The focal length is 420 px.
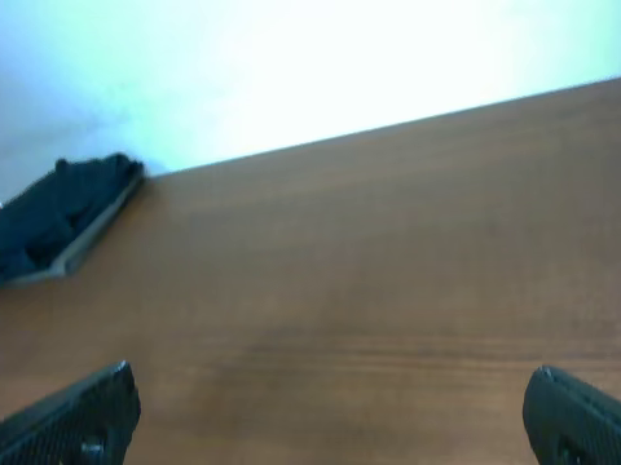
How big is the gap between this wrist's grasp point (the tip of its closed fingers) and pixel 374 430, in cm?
22.5

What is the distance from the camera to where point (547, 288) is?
322mm

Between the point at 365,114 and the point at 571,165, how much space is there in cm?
30.3

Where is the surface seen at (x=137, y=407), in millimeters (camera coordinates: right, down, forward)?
(-40, 41, 100)

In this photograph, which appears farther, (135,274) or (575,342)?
(135,274)

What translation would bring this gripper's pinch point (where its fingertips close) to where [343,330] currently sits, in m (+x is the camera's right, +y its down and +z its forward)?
(0.025, 0.051, 0.272)

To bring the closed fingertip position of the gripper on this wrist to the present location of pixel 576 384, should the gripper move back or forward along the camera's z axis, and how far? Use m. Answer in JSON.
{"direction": "back", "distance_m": 0.018}

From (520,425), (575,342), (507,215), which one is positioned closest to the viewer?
(520,425)

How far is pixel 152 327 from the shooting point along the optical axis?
470 millimetres

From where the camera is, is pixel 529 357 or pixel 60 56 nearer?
pixel 529 357

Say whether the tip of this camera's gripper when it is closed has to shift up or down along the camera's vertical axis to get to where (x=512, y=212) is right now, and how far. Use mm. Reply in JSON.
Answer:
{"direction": "up", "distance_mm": 54}

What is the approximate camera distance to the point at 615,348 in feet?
0.884

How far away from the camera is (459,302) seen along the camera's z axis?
0.343 metres

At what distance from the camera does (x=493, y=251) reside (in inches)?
14.61

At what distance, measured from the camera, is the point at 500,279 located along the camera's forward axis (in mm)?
346

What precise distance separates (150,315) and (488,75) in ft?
1.718

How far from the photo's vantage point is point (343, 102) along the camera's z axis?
62.5cm

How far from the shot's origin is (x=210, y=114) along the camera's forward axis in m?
0.695

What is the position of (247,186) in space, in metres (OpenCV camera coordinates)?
(-0.094, -0.070, 0.644)

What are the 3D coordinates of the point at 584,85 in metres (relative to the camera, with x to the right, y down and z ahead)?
(0.353, -0.190, 0.519)

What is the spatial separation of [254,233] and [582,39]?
1.550 ft

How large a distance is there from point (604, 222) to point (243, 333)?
13.46 inches

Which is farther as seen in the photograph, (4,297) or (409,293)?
(4,297)

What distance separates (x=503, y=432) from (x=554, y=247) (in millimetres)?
171

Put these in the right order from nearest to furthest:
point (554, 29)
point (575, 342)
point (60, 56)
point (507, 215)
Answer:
point (575, 342)
point (507, 215)
point (554, 29)
point (60, 56)

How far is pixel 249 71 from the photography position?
629 mm

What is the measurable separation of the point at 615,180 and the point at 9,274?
0.803m
